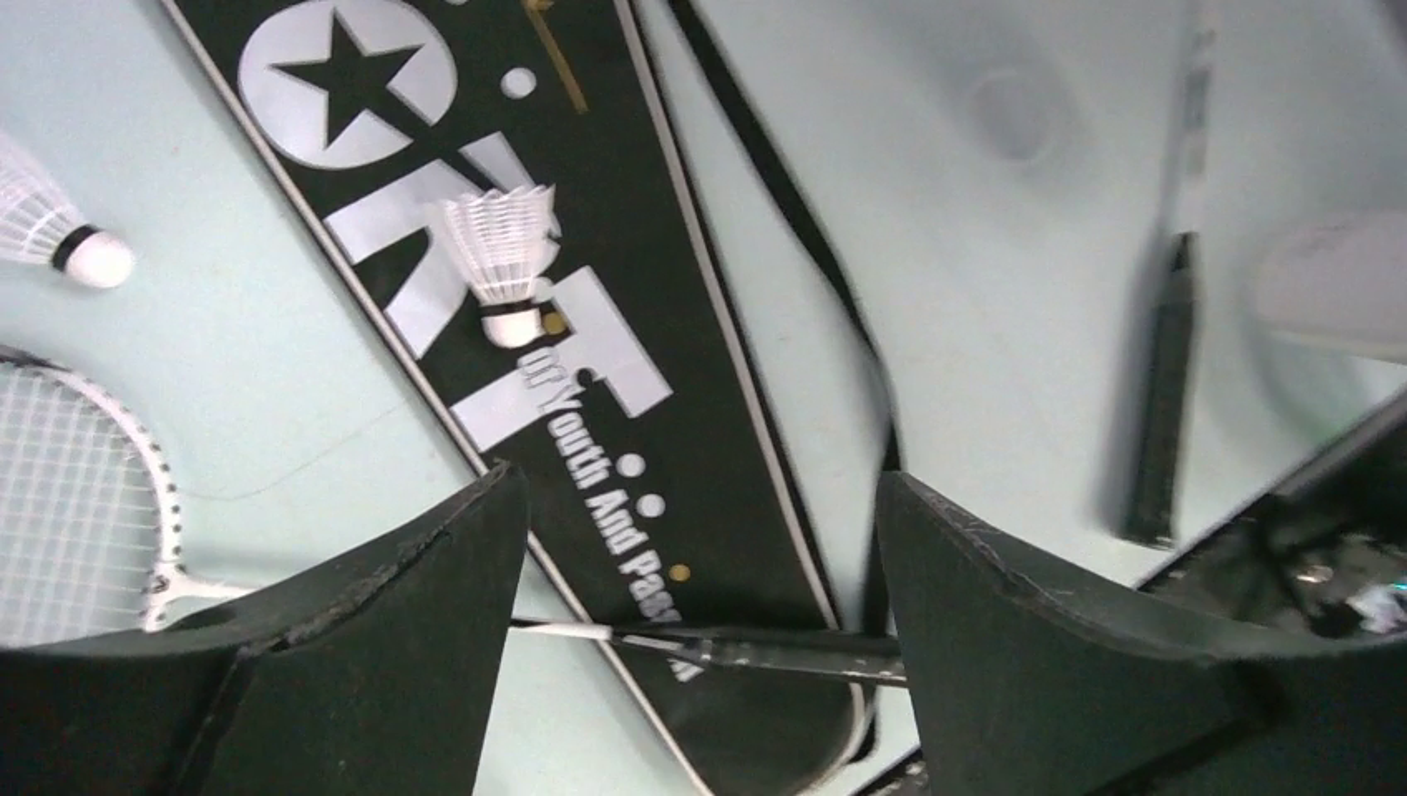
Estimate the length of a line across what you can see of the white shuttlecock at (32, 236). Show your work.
True span ≈ 3.7 cm
Edge pixels: (10, 260), (69, 199)
Apparent span = √((69 − 10)² + (260 − 199)²) = 85 px
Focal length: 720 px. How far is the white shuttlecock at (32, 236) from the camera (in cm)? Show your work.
Depth = focal length × true span ÷ apparent span = 720 × 3.7 ÷ 85 = 31.3 cm
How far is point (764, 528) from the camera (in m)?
0.390
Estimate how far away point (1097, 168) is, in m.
0.472
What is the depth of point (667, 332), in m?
0.392
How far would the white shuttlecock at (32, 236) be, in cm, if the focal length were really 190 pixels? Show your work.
Depth = focal length × true span ÷ apparent span = 190 × 3.7 ÷ 85 = 8.3 cm
